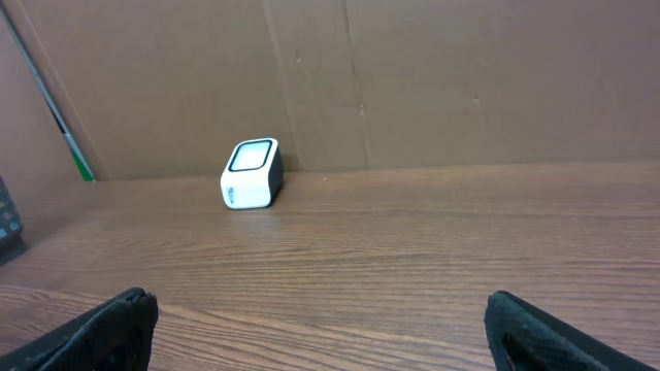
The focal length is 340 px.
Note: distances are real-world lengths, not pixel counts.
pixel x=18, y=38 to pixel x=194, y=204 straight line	64.6 centimeters
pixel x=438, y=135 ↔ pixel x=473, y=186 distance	11.5 centimeters
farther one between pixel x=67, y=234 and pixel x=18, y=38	pixel x=18, y=38
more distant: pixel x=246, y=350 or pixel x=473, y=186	pixel x=473, y=186
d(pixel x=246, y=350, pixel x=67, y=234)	53.0 centimeters
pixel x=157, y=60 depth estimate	70.5 centimeters
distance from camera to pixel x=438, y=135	58.8 centimeters
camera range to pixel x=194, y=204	65.1 centimeters
